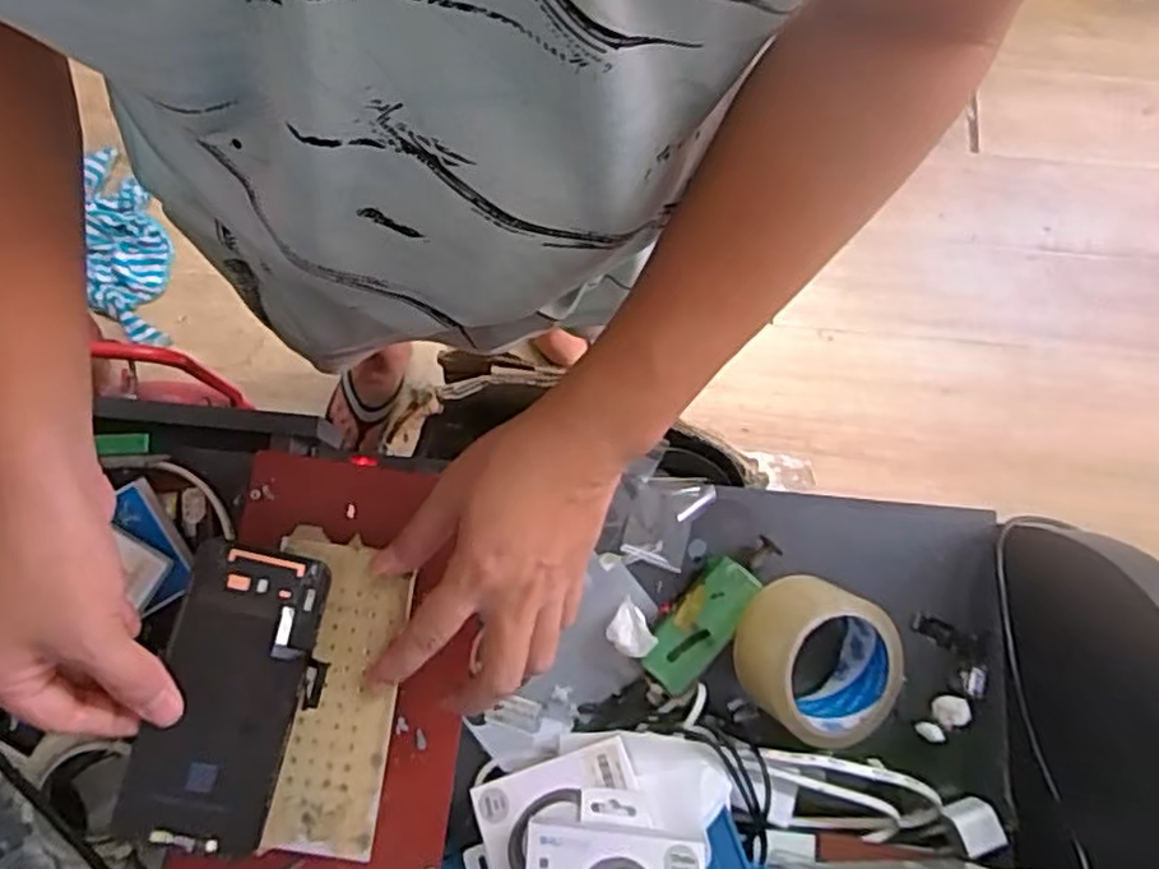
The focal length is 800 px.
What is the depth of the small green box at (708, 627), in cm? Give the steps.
Edges: (746, 566), (653, 686)
Actual size across the line of sight ≈ 10.7 cm
Size in the image = sqrt((746 - 653)^2 + (686 - 566)^2) = 152 px
Distance = focal length * actual size / size in the image = 800 * 10.7 / 152 = 56.3 cm
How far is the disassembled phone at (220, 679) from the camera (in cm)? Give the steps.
Edges: (269, 552), (179, 847)
Actual size across the line of sight ≈ 15.8 cm
Size in the image = sqrt((269 - 179)^2 + (847 - 552)^2) = 308 px
Distance = focal length * actual size / size in the image = 800 * 15.8 / 308 = 41.0 cm
